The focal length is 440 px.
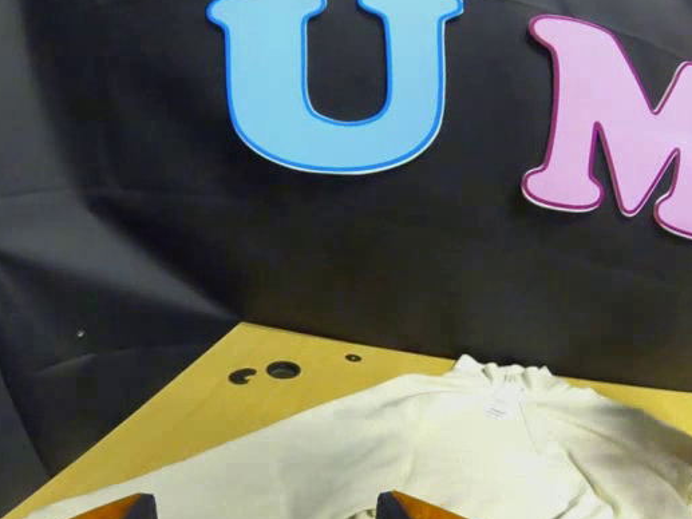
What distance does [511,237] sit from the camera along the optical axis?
58.1 centimetres

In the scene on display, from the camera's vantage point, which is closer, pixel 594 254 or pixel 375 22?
pixel 375 22

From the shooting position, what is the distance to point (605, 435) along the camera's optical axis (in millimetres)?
485

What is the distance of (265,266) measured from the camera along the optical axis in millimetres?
699

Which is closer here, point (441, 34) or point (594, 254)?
point (441, 34)

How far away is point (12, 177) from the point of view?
58.0 cm

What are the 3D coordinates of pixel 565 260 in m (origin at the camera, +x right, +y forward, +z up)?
(0.325, 0.576, 0.009)

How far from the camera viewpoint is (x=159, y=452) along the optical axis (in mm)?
421

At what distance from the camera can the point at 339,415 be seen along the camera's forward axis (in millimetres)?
539

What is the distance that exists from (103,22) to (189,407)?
0.733 meters

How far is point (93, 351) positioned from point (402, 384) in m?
0.571

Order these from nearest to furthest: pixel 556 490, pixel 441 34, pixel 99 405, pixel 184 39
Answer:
pixel 556 490
pixel 441 34
pixel 184 39
pixel 99 405

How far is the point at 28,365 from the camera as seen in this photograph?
601mm

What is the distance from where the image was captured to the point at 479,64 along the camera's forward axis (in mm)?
488

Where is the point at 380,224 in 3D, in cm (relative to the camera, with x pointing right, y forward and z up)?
(5.1, 61.7, 5.9)

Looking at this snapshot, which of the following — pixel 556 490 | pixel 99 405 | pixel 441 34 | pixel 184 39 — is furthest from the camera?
pixel 99 405

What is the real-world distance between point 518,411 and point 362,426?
0.800 feet

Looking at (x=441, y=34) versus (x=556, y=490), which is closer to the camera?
(x=556, y=490)

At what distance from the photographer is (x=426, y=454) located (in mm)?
467

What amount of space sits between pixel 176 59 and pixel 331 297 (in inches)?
19.80

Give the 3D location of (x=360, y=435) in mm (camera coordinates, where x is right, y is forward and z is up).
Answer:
(25, 496, -248)

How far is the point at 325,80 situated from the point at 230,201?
258 millimetres

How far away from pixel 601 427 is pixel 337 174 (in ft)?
1.834
